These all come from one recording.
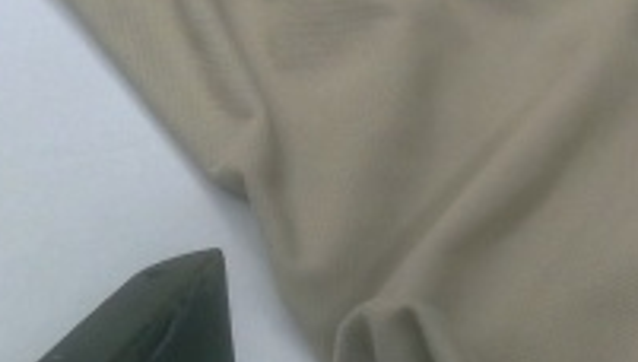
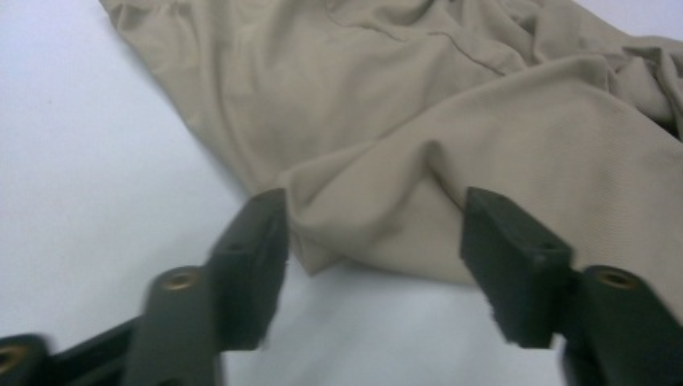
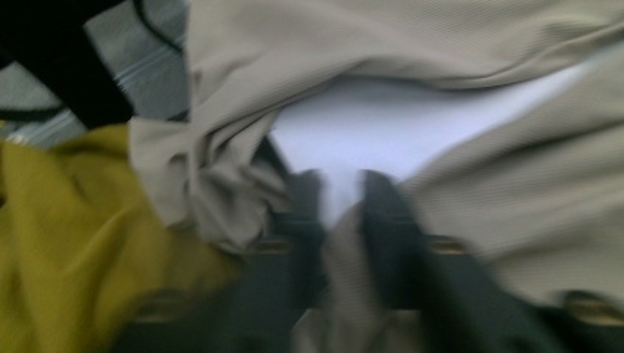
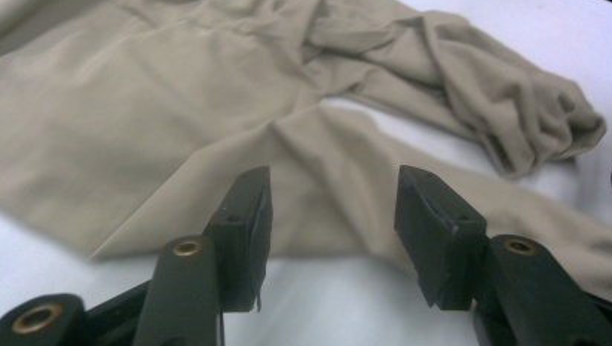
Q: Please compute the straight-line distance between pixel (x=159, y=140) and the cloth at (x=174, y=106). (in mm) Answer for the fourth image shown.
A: It comes to 27 mm.
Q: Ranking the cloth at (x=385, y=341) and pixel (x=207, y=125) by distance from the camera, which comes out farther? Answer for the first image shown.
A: Pixel (x=207, y=125) is the more distant one.
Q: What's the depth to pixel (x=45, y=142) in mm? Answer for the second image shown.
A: 170 mm or so.
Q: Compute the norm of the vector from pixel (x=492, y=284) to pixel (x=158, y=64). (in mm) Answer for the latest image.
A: They're about 198 mm apart.
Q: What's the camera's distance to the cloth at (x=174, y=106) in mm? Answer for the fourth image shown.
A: Close to 167 mm.
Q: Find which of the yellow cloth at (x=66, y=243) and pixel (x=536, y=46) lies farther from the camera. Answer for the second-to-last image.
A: It would be the yellow cloth at (x=66, y=243).
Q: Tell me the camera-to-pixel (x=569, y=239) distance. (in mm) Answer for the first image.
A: Around 151 mm.
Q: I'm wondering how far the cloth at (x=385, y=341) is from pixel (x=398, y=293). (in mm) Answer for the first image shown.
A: It comes to 13 mm.
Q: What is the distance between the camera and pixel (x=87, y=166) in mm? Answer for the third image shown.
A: Maybe 270 mm.
